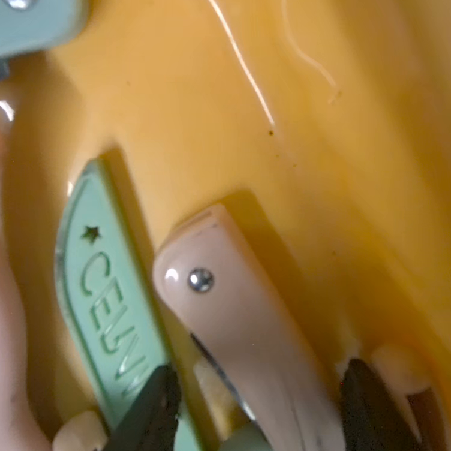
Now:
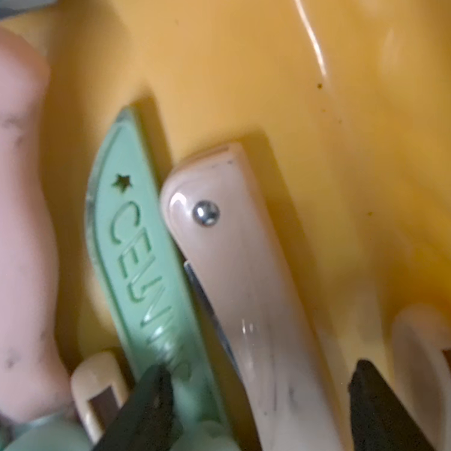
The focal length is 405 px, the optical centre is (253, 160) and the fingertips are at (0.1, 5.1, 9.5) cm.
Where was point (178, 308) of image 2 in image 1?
[152, 357]
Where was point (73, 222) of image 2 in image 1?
[42, 280]
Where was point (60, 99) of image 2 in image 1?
[22, 161]
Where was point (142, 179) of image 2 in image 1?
[110, 229]
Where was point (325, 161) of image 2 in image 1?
[284, 203]
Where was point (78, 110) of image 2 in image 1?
[40, 170]
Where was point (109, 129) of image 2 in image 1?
[75, 184]
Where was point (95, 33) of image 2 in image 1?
[50, 100]
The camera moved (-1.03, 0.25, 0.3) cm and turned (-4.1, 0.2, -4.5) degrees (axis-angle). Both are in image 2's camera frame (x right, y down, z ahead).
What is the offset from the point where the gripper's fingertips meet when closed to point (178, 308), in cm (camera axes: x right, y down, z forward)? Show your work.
In image 1: (152, 357)
Lens distortion: small
Corrected for the turn = (152, 357) rotated by (4.1, -0.2, 4.5) degrees = (140, 314)
Shift in x = 140 − 178 = -38 px
Pixels from centre = 140 − 253 = -113 px
Depth = (focal length × move right − pixels from centre × move ahead) ÷ shift = (405 × (-1.03) − (-113) × 0.3) ÷ (-38) = (-417.15 − (-33.9)) ÷ (-38) = -383.25 ÷ (-38) = 10.1 cm
Right of the camera ≈ -1.9 cm
Down from the camera ≈ 3.4 cm
From the fingertips = (right, down, depth) − fingertips = (-1.9, 3.4, 10.1) − (0.1, 5.1, 9.5) = (-2.0, -1.7, 0.6) cm
If I closed now, would that point be between the fingertips? maybe
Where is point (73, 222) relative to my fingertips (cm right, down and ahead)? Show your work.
In image 1: (42, 280)
Lens distortion: small
Corrected for the turn = (42, 280) rotated by (4.1, -0.2, 4.5) degrees = (36, 233)
Shift in x = 36 − 73 = -37 px
Pixels from centre = 36 − 253 = -217 px
Depth = (focal length × move right − pixels from centre × move ahead) ÷ shift = (405 × (-1.03) − (-217) × 0.3) ÷ (-37) = (-417.15 − (-65.1)) ÷ (-37) = -352.05 ÷ (-37) = 9.5 cm
Right of the camera = (x − centre x) × depth ÷ focal length = (73 − 253) × 9.5 ÷ 405 = -4.2 cm
Down from the camera = (y − centre y) × depth ÷ focal length = (222 − 160) × 9.5 ÷ 405 = 1.5 cm
From the fingertips = (right, down, depth) − fingertips = (-4.2, 1.5, 9.5) − (0.1, 5.1, 9.5) = (-4.3, -3.6, 0.0) cm
If I closed now, would that point be between the fingertips? no
